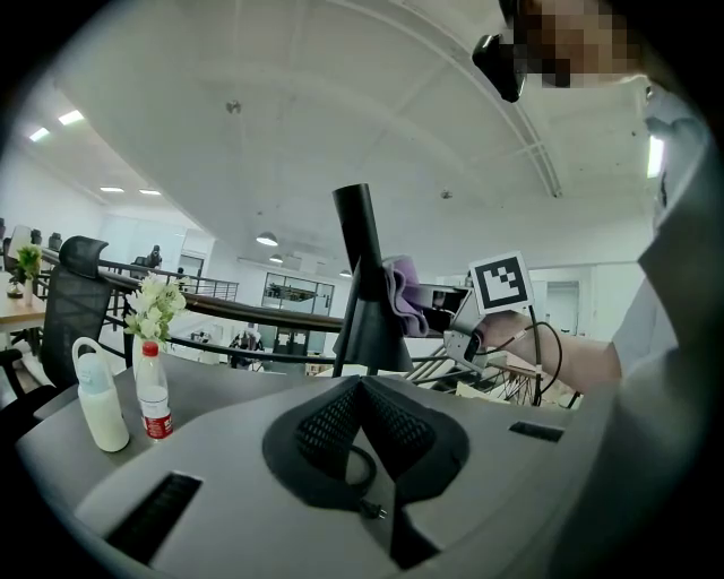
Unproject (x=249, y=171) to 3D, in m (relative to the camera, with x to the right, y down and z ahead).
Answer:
(-2.196, -2.298, 2.559)

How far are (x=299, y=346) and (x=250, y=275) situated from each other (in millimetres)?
3513

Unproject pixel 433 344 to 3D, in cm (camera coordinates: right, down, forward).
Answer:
(147.2, 114.1, 329.1)

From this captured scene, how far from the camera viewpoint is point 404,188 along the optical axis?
117.49 inches

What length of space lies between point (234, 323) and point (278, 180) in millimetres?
5089

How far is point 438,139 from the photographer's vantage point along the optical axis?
1.845m

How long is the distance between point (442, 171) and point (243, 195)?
417.2 cm

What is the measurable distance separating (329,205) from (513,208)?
3893 mm

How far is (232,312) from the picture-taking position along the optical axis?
2.152ft

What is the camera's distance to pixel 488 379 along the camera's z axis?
5.427 feet

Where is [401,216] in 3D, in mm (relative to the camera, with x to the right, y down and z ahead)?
(924, -1760, 3876)

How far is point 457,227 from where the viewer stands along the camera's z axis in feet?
11.763

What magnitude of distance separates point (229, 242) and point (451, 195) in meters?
6.070

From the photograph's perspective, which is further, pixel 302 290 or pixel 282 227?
pixel 302 290

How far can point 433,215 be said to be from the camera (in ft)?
11.835

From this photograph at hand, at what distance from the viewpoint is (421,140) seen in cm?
192.9

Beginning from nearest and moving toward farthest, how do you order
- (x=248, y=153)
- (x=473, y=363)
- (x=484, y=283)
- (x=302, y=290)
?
(x=484, y=283) → (x=473, y=363) → (x=248, y=153) → (x=302, y=290)

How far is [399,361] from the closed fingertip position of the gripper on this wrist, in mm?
143

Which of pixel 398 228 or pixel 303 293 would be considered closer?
pixel 398 228

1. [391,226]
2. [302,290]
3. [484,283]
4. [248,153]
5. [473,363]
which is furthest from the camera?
[302,290]

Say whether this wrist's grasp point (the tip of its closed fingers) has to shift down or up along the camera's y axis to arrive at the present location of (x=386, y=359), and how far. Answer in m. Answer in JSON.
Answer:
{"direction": "down", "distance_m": 0.044}

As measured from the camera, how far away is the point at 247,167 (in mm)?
2475

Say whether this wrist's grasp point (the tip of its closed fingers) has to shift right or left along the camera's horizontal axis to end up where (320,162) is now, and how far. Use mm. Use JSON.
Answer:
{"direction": "left", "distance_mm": 753}

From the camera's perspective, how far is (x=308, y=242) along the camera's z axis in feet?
18.505

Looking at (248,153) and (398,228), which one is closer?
(248,153)

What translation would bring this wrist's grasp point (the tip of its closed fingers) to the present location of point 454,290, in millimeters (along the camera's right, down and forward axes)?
(111, -52, 96)

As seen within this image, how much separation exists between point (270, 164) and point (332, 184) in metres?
1.247
